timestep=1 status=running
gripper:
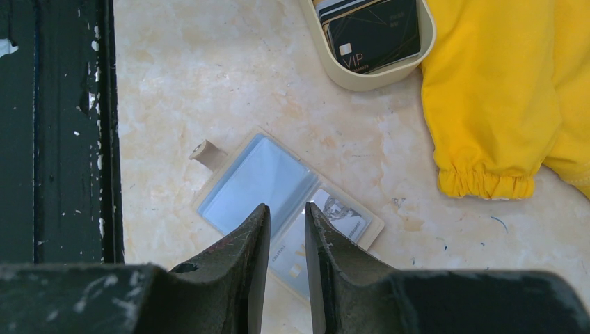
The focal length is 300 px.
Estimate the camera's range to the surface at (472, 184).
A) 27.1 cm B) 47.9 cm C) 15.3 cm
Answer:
A
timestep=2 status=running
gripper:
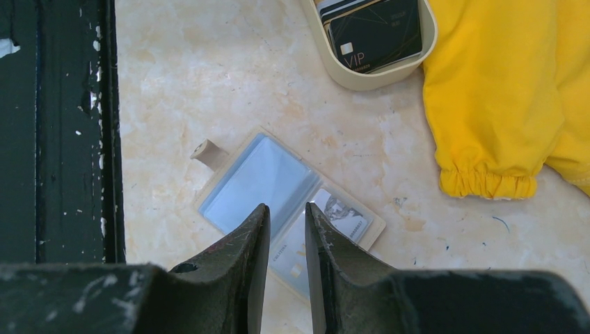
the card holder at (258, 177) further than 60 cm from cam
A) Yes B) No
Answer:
B
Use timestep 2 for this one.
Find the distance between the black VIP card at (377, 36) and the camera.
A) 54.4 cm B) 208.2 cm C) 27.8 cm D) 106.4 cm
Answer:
C
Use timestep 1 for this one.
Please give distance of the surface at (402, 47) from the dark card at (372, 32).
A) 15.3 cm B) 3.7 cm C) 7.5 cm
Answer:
B
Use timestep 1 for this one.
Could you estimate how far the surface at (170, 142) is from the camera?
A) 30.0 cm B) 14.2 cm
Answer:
A
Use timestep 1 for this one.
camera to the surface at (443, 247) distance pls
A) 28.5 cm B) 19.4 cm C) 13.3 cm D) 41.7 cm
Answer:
A
